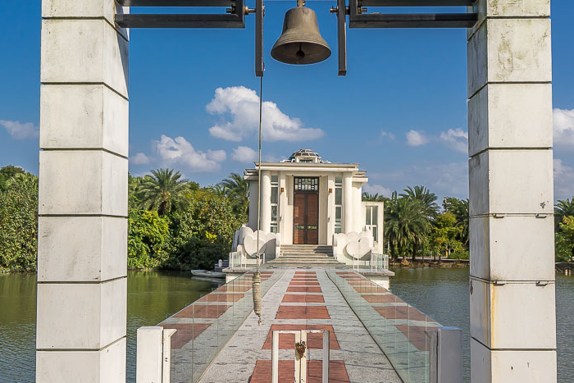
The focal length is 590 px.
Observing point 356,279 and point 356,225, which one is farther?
point 356,225

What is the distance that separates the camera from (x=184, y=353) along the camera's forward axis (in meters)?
7.25

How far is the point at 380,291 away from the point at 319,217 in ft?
94.4

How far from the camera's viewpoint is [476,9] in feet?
17.5

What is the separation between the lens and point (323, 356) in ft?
18.6

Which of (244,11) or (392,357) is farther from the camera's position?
(392,357)

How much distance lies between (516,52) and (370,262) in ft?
99.4

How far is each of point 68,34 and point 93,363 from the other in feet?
9.05

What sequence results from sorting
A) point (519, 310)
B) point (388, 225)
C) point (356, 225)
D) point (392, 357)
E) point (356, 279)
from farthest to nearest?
point (388, 225), point (356, 225), point (356, 279), point (392, 357), point (519, 310)

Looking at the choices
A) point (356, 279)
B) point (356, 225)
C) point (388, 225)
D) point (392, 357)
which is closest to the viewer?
point (392, 357)

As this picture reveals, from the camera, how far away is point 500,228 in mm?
4932

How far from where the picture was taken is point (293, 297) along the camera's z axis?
19.7m

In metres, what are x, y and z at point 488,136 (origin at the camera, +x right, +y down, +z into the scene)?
(1.72, -0.47, 4.98)

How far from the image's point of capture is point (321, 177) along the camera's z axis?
137 feet

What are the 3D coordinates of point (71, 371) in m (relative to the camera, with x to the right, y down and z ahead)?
(-1.75, 1.47, 4.89)

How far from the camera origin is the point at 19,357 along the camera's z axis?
50.8ft

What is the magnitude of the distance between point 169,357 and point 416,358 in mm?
2845

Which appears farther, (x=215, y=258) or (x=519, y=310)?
(x=215, y=258)

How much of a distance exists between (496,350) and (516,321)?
0.29 m

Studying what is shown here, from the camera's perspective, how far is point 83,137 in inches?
198

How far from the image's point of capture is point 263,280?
77.1 feet

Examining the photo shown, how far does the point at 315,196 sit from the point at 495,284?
38.5 metres

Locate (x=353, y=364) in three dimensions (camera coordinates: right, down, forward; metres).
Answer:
(1.12, 2.89, 9.83)
